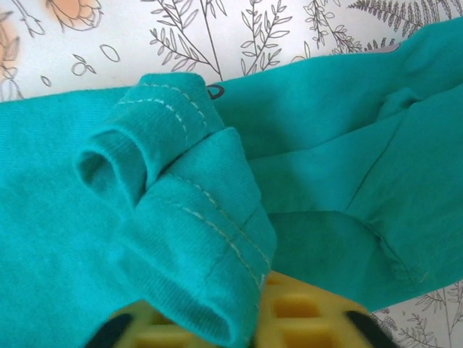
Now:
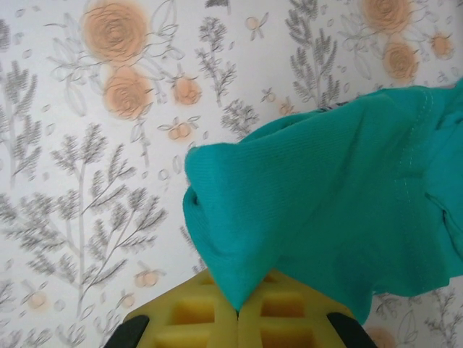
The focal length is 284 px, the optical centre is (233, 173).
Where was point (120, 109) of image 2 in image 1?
out of view
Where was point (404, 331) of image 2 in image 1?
out of view
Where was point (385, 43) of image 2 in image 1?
out of view
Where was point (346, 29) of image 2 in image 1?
out of view
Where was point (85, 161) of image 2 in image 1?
out of view
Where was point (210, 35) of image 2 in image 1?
out of view
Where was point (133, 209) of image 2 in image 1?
out of view
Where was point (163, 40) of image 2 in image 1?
out of view
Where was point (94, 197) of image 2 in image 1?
out of view
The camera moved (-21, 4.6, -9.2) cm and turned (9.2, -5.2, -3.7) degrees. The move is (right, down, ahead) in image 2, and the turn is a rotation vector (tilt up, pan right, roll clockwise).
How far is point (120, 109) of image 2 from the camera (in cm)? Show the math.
Same point in image 1: out of view, so can't triangulate
Depth by eye ≈ 18.1 cm
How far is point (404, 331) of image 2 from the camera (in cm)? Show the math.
Same point in image 1: out of view, so can't triangulate
Depth by eye ≈ 21.5 cm
